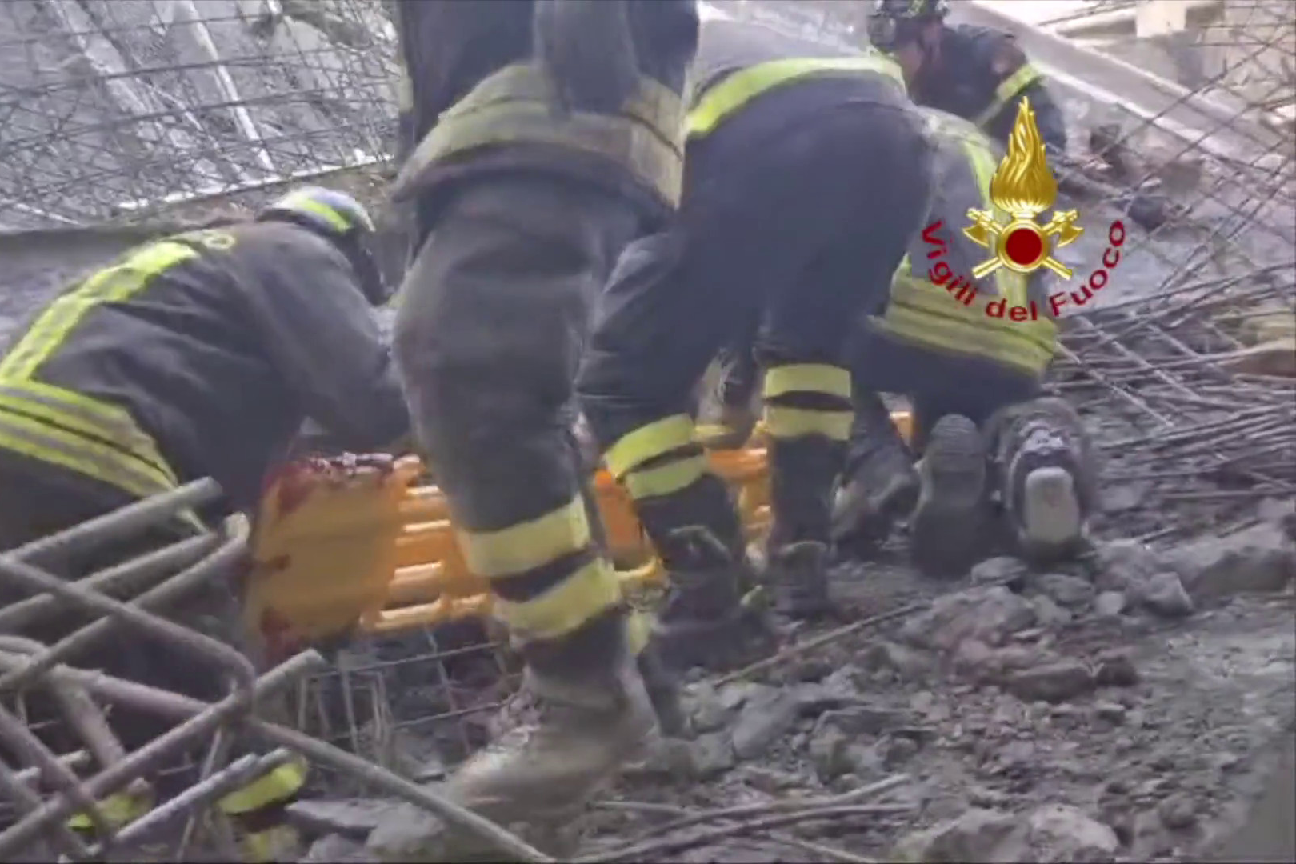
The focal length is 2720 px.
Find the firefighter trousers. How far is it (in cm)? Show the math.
Position in the image: (514, 398)
Edge pixels: (496, 177), (542, 670)
Size in the image = sqrt((542 - 496)^2 + (670 - 177)^2) = 495 px
Physical size: about 72.6 cm
Distance from the camera = focal length * physical size / size in the image = 2720 * 72.6 / 495 = 398.9 cm
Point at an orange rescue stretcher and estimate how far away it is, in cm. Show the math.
Position in the image: (414, 550)
Edge pixels: (249, 578), (908, 431)
Size in the image = sqrt((908 - 249)^2 + (578 - 431)^2) = 675 px
Physical size: about 120.9 cm
Distance from the camera = focal length * physical size / size in the image = 2720 * 120.9 / 675 = 487.2 cm
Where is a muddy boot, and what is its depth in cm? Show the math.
Position in the image: (541, 749)
Edge pixels: (381, 860), (633, 663)
Size in the image = sqrt((633 - 381)^2 + (860 - 663)^2) = 320 px
Physical size: about 48.0 cm
Distance from the camera = focal length * physical size / size in the image = 2720 * 48.0 / 320 = 408.0 cm
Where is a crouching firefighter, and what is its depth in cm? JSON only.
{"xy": [172, 400], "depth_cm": 477.9}
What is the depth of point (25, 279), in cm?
551.7
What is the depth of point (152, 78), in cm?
592.2
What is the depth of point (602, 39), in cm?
391.5
